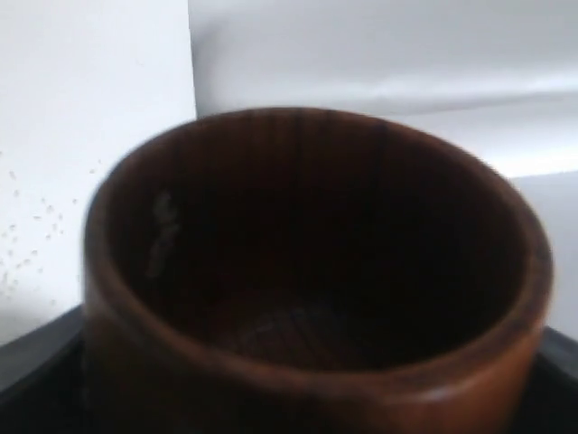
camera to the surface at (81, 120) distance pls
In cm, please. A rough figure will do. Use a full sentence. Answer: The depth of the surface at (81, 120) is 35 cm.
Let me know the depth of the surface at (37, 199). In cm, please. A rough figure will do. Use a full sentence. Answer: The surface at (37, 199) is at a depth of 32 cm.
Which is farther out, the surface at (16, 127) or the surface at (117, 120)? Use a full sentence. Answer: Of the pair the surface at (16, 127) and the surface at (117, 120), the one farther out is the surface at (117, 120).
what is distance of the surface at (69, 269) to the camera
In cm, please. A rough figure will do. Use a full sentence. Answer: The depth at the surface at (69, 269) is 33 cm.
I want to know how far the surface at (14, 203) is from the camera. In cm, please. A rough figure will do. Use a full sentence. Answer: By my estimate, the surface at (14, 203) is 30 cm from the camera.
What distance separates the surface at (69, 206) from the camera, in cm? A rough figure will do. Use a full sentence. Answer: Looking through the camera, the surface at (69, 206) is about 34 cm away.
